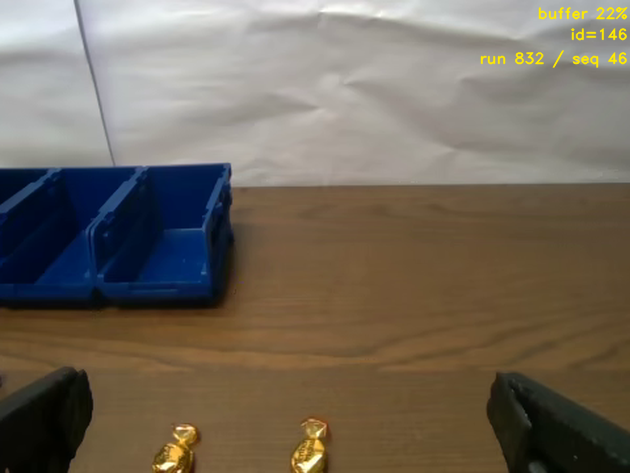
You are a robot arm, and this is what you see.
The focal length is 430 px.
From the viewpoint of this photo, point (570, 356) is 341 millimetres away.
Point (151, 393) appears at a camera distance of 303 millimetres.
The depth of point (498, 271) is 441 millimetres.
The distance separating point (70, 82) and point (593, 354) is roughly 636 millimetres.
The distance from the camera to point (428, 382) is 316 millimetres.
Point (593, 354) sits 344 millimetres from the camera.
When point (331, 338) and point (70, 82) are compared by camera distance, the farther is point (70, 82).
